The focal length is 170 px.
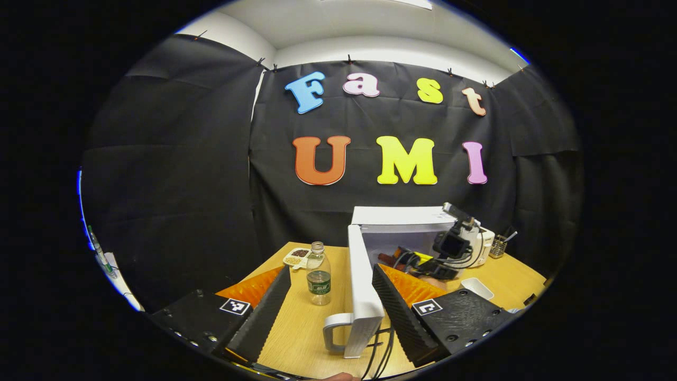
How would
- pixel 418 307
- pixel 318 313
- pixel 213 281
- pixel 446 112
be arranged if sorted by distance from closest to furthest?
pixel 418 307
pixel 318 313
pixel 213 281
pixel 446 112

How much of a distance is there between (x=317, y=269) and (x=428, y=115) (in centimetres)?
104.5

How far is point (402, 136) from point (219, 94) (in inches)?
41.01

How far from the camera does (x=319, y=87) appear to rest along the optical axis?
2.808ft

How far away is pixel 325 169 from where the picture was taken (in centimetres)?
88.5

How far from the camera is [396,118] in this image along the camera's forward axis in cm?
83.8

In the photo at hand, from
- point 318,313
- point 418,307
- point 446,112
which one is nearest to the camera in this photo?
point 418,307

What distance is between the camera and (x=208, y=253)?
0.591 metres

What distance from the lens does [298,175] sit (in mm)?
886

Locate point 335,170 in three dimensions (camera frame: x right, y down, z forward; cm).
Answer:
(-0.8, -13.2, 87.7)

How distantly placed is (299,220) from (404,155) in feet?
2.292

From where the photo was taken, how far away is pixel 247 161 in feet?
2.727

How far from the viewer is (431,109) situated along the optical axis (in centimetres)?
80.0

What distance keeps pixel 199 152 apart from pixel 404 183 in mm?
1037

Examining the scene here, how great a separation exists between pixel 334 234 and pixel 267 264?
1.356 feet

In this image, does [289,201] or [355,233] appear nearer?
[355,233]

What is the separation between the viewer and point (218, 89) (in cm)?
55.9

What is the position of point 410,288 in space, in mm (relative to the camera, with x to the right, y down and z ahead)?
(53, 78, 94)

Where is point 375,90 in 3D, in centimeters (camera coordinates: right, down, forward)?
(23.5, -69.8, 83.3)

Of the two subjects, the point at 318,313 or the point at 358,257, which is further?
the point at 318,313

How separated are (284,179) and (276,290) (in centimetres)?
83.5

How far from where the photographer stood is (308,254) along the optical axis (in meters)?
0.654

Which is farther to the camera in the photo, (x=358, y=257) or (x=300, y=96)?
(x=300, y=96)
